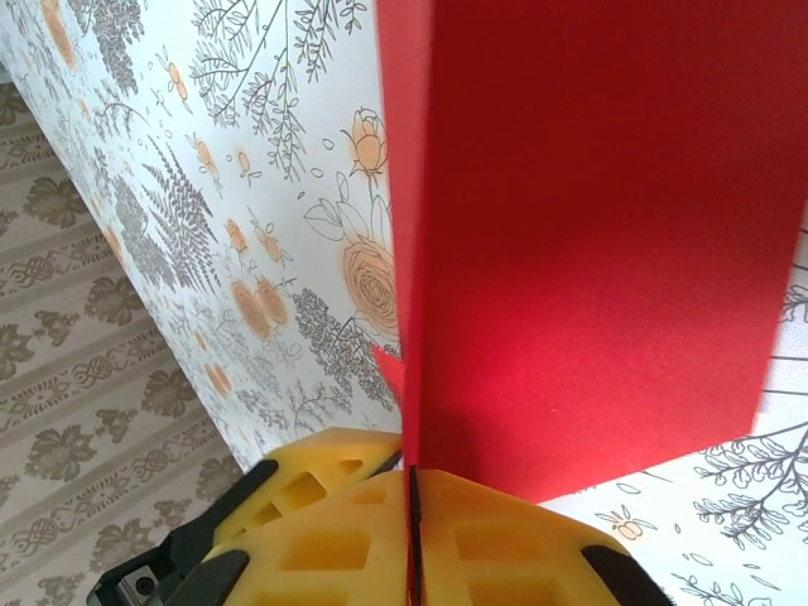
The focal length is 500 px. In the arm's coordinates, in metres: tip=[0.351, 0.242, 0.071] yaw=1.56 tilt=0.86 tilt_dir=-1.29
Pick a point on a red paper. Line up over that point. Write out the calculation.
Red paper: at (599, 158)
Going straight down, the gripper lands at: (582, 345)
Gap right in the image ~ -0.004 m
Gap up in the image ~ 0.051 m
Image right, in the arm's axes = (cos(yaw), sin(yaw)) = (cos(1.56), sin(1.56)) = (0.011, 1.000)
Image up, in the arm's axes = (-sin(yaw), cos(yaw)) = (-1.000, 0.011)
Move = gap right * image right + gap up * image up = -0.004 * (0.011, 1.000) + 0.051 * (-1.000, 0.011) = (-0.051, -0.003) m
New position = tip + move = (0.351, 0.242) + (-0.051, -0.003) = (0.300, 0.239) m
Length of the move = sqrt((-0.051)**2 + (-0.003)**2) = 0.051 m
Lined up to begin with (within 0.02 m)? 0.051 >= 0.02, so no
